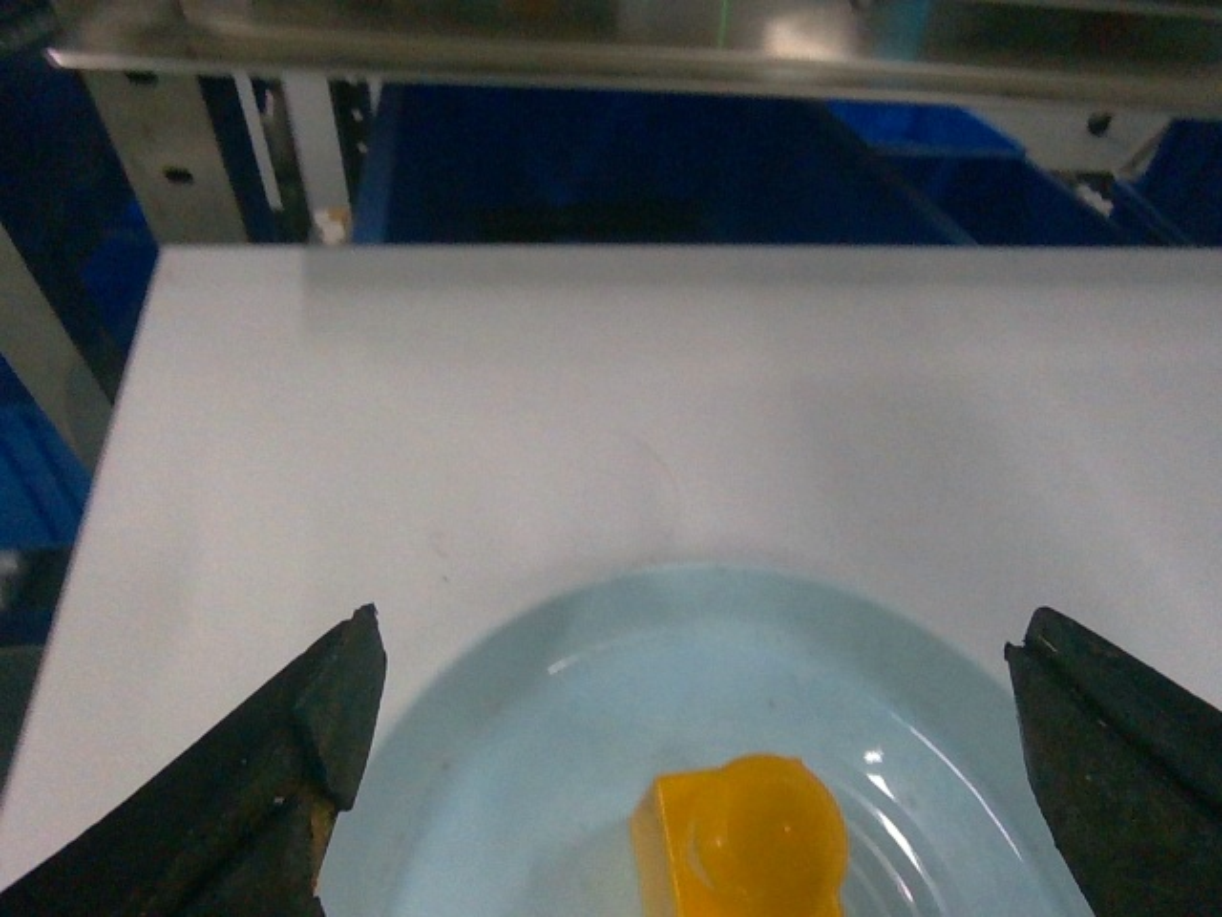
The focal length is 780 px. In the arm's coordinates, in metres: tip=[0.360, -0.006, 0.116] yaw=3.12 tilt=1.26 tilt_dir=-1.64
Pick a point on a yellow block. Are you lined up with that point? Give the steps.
Yellow block: at (743, 841)
Going straight down, the gripper lands at: (639, 802)
Gap right in the picture ~ 0.015 m
Gap up in the picture ~ -0.012 m
Picture right, in the arm's axes = (cos(yaw), sin(yaw)) = (cos(3.12), sin(3.12)) = (-1.000, 0.022)
Picture up, in the arm's axes = (-sin(yaw), cos(yaw)) = (-0.022, -1.000)
Move = gap right * picture right + gap up * picture up = 0.015 * (-1.000, 0.022) + (-0.012) * (-0.022, -1.000) = (-0.015, 0.012) m
Goal = tip + move = (0.360, -0.006) + (-0.015, 0.012) = (0.345, 0.006) m
Length of the move = sqrt((-0.015)**2 + 0.012**2) = 0.019 m
Lined up (within 0.02 m)? 0.019 < 0.02, so yes
